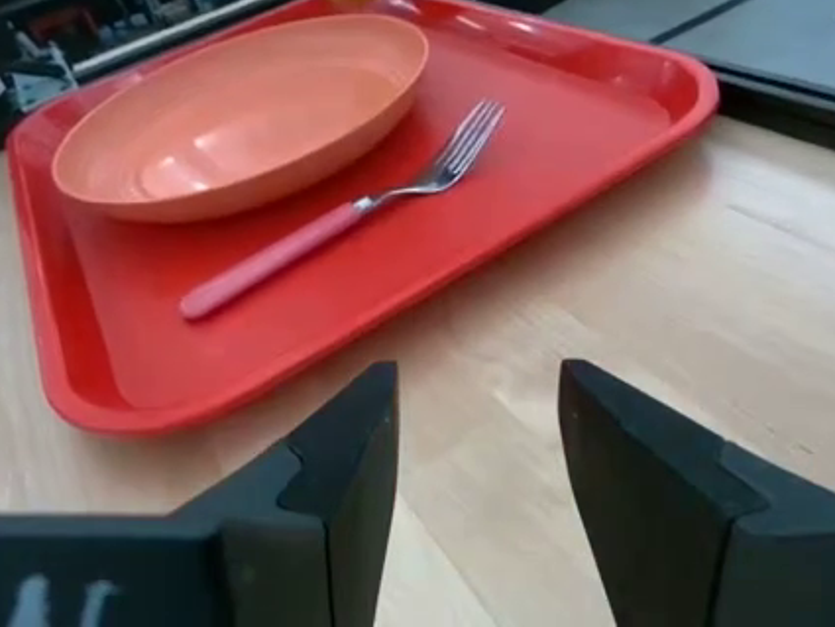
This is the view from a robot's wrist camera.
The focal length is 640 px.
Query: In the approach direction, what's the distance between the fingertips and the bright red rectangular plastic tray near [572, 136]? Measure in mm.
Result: Close to 256 millimetres.
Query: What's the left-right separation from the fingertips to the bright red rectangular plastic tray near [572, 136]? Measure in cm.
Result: Estimate: 7.5 centimetres right.
